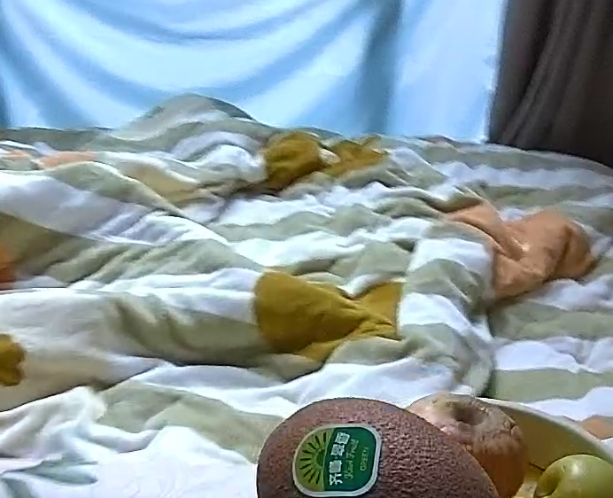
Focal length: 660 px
The distance between the lens and the spot at pixel (463, 96) is 153 cm.
Of the spot at pixel (314, 486) and the spot at pixel (404, 39), the camera is farther from the spot at pixel (404, 39).
The distance between the camera and the spot at pixel (172, 228) comes out to 89 cm.
Between the spot at pixel (547, 229) and the spot at pixel (262, 138), the more distant from the lens is the spot at pixel (262, 138).
The camera is separated from the spot at pixel (35, 254) by 84 cm.
Measured point to point, the spot at pixel (404, 39) and the spot at pixel (35, 254) are 97 cm apart.
The direct distance between the spot at pixel (314, 486) and the spot at pixel (262, 138) works out to 112 cm.
